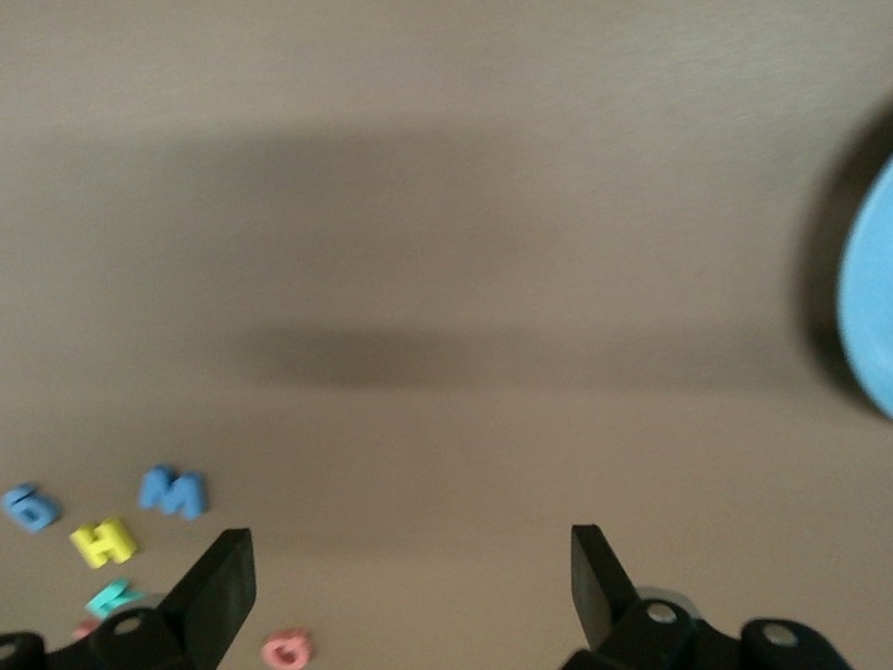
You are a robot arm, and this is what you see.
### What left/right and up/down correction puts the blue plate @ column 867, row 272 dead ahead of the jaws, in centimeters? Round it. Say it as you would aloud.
right twenty centimetres, then up eight centimetres

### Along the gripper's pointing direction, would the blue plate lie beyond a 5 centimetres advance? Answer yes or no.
yes

